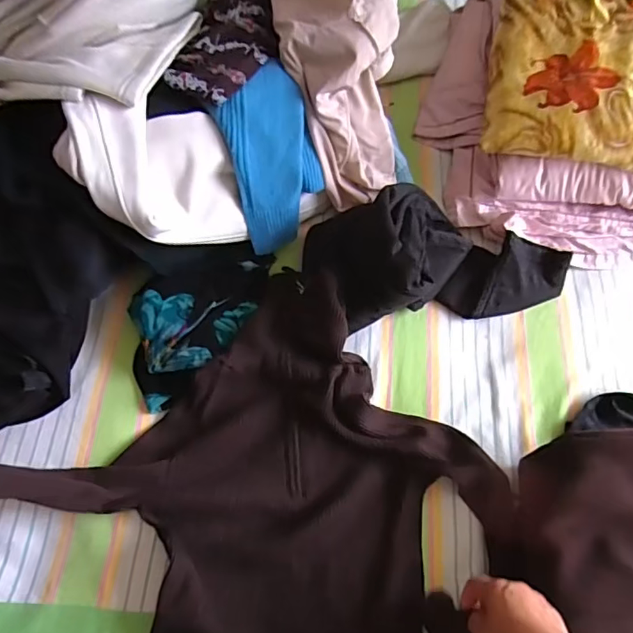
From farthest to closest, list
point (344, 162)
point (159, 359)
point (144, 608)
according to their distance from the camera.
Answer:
point (344, 162) → point (159, 359) → point (144, 608)

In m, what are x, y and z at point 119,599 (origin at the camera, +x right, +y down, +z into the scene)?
(-0.236, 0.340, 0.593)

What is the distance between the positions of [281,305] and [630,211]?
60.0 centimetres

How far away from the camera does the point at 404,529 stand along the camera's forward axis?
0.618 m

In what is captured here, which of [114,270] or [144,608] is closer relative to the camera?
[144,608]

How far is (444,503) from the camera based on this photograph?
0.639 meters

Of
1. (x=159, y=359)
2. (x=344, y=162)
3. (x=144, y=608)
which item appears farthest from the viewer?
(x=344, y=162)

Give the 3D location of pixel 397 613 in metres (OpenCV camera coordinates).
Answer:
(0.095, 0.350, 0.567)

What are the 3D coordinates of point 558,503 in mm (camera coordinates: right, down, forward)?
(280, 216, 558)

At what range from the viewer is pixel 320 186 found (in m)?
0.790

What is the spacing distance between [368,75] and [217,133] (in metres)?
0.229

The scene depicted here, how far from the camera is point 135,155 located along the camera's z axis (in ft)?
2.165

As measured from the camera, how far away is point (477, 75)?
0.891 meters

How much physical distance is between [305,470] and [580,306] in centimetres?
49.3

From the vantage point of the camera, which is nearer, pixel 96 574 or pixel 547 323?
pixel 96 574

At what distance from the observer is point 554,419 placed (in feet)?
2.273

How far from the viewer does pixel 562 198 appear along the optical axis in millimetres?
804

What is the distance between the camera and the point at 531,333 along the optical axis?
0.753 metres

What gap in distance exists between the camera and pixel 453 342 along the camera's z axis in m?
0.755

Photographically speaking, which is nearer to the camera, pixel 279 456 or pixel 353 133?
pixel 279 456

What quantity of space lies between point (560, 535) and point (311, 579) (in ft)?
0.963

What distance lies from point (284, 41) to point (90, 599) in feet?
2.454

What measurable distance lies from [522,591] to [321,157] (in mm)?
618
